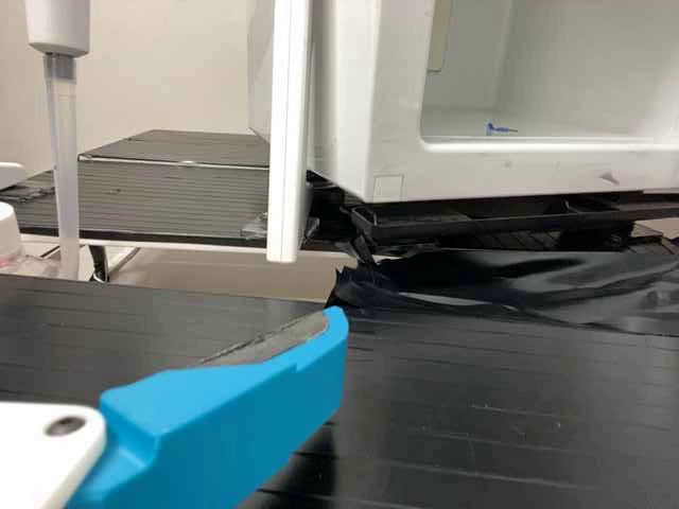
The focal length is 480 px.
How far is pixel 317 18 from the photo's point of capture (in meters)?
0.289

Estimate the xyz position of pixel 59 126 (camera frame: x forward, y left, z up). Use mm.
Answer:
(300, 174, 79)

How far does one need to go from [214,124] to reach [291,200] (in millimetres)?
851

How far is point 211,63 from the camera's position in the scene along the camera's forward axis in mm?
1016

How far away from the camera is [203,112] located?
3.465ft

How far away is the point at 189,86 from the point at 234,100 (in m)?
0.101

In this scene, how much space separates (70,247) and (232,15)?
0.817 m

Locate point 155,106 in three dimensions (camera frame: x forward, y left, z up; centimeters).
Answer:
(105.6, 40.3, 32.3)

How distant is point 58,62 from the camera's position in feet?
0.949

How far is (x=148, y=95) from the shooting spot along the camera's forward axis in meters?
1.047

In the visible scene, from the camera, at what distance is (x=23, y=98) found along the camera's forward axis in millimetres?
1048

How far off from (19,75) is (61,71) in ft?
3.091

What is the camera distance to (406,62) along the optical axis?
0.245 meters

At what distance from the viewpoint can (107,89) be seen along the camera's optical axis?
104.4 cm

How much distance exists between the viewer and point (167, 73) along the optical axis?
102.9 cm

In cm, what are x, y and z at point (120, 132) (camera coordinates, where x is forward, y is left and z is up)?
(107.7, 49.0, 27.3)

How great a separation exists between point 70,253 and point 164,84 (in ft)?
2.719
